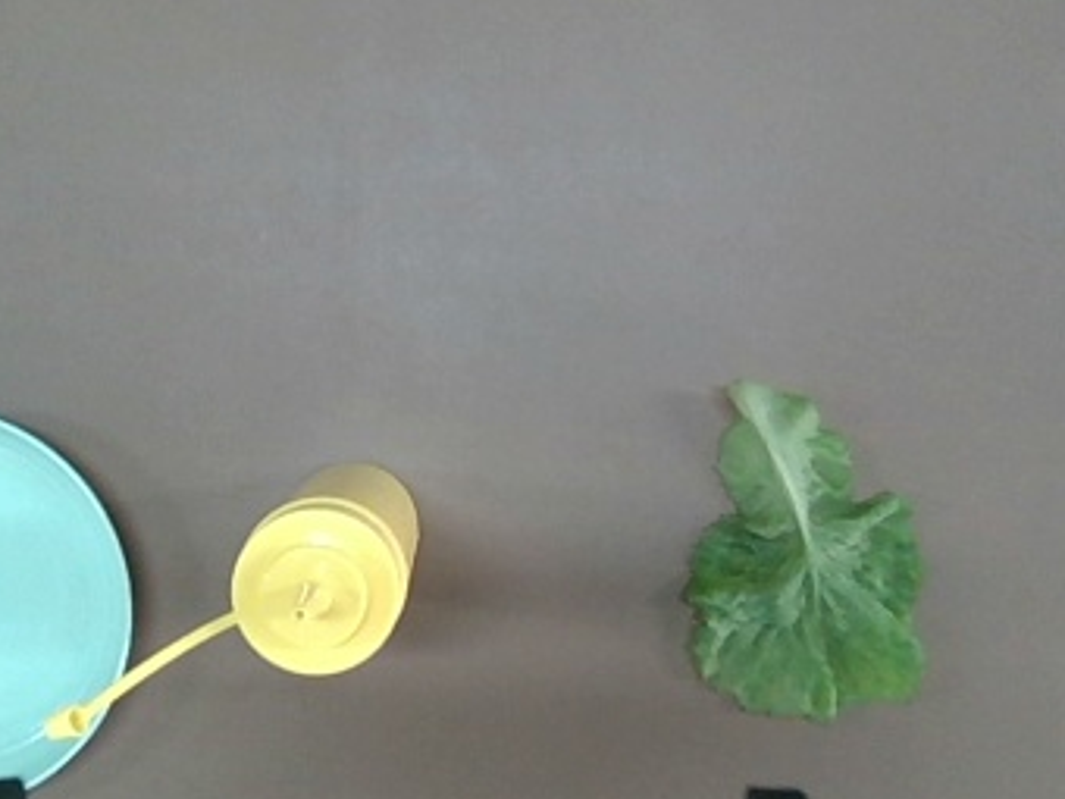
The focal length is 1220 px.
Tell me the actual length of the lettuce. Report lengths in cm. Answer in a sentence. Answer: I'd put the lettuce at 16 centimetres.
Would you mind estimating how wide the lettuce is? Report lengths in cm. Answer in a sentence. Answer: I'd put it at 11 centimetres.
